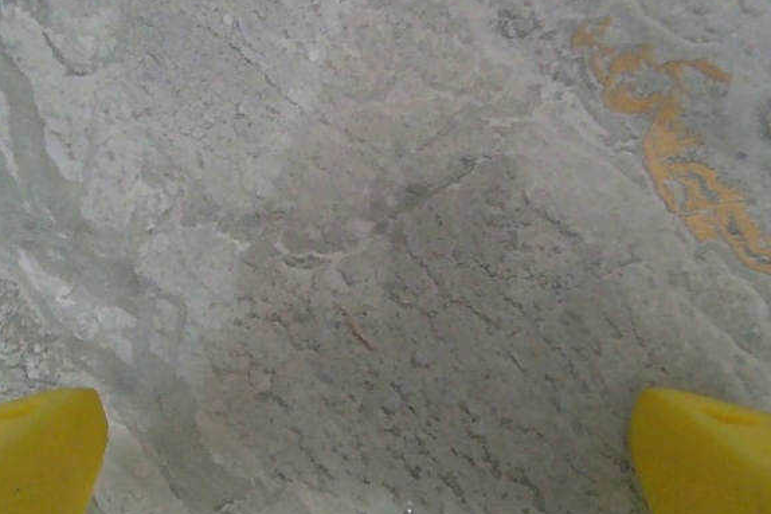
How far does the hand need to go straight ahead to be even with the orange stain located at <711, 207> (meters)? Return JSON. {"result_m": 0.017}
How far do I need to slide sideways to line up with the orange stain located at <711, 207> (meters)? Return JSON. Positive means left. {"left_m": -0.061}
